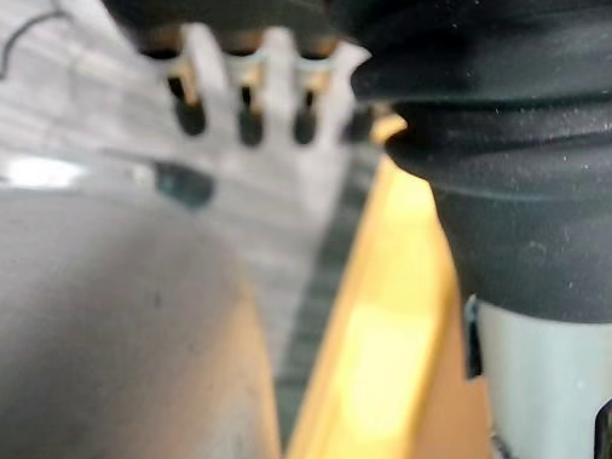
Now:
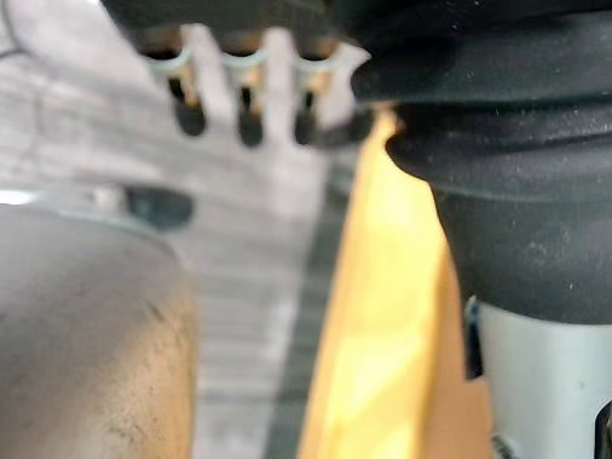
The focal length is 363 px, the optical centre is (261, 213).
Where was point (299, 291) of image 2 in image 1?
[309, 280]
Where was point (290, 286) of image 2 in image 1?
[301, 274]
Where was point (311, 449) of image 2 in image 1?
[307, 433]
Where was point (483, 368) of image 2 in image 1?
on the gripper
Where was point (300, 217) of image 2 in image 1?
[317, 208]
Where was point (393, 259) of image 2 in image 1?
[407, 258]
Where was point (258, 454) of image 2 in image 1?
hidden
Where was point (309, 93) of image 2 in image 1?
on the gripper
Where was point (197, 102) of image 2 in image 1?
on the gripper
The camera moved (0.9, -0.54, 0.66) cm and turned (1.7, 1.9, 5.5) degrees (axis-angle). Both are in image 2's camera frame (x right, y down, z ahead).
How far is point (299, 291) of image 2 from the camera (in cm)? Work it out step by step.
Match in image 1: (309, 280)
Lens distortion: small
With the camera's turn undone = (309, 280) rotated by (-1.7, -1.9, -5.5) degrees = (304, 287)
Parallax in x = 304 - 299 = 5 px, too small to triangulate
Estimated depth ≈ 64.7 cm
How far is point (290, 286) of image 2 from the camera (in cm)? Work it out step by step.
Match in image 1: (301, 274)
Lens distortion: small
With the camera's turn undone = (301, 274) rotated by (-1.7, -1.9, -5.5) degrees = (295, 281)
Parallax in x = 295 - 290 = 5 px, too small to triangulate
Estimated depth ≈ 64.3 cm
